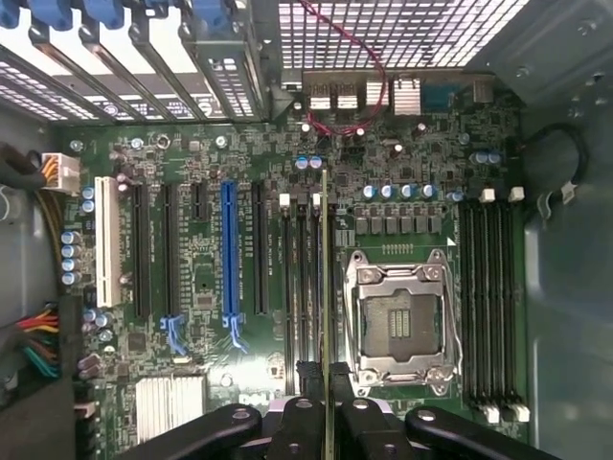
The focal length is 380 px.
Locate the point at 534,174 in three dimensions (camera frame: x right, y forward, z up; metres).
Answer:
(0.156, 0.254, 0.040)

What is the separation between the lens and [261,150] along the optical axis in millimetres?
263

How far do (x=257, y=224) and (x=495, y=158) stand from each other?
17.0cm

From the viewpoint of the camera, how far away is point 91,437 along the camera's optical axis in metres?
0.255

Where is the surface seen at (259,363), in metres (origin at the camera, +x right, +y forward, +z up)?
(-0.032, 0.260, -0.089)

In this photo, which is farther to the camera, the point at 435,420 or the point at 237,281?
the point at 237,281

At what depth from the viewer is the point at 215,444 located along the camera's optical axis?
0.267 feet

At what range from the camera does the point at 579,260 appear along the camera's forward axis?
0.715 feet

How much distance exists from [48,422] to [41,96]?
183 millimetres

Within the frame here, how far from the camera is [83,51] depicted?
16.2 centimetres

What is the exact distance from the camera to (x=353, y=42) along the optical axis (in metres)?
0.195

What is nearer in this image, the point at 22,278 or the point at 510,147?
the point at 22,278

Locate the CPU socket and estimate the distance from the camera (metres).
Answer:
(402,322), 0.261 metres

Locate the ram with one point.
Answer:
[326, 278]

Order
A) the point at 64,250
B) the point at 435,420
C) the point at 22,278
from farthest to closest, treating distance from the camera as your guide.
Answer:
the point at 64,250 > the point at 22,278 > the point at 435,420

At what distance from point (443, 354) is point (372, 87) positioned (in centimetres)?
18.5

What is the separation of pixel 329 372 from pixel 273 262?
137 millimetres

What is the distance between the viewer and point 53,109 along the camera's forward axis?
9.01 inches

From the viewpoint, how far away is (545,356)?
0.249 meters
